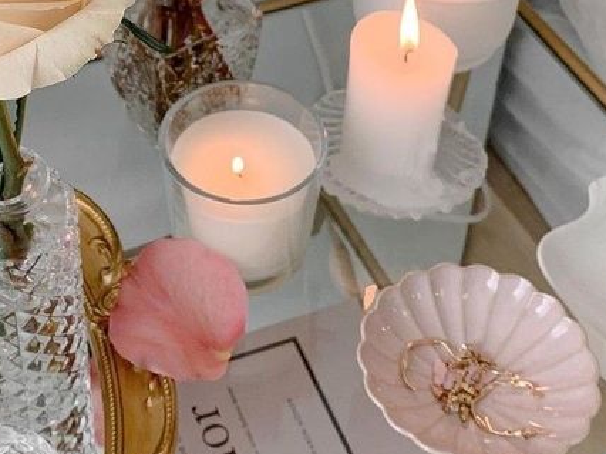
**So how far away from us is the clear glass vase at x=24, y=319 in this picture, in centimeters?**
75.5 cm.

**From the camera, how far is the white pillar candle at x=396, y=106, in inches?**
34.4 in.

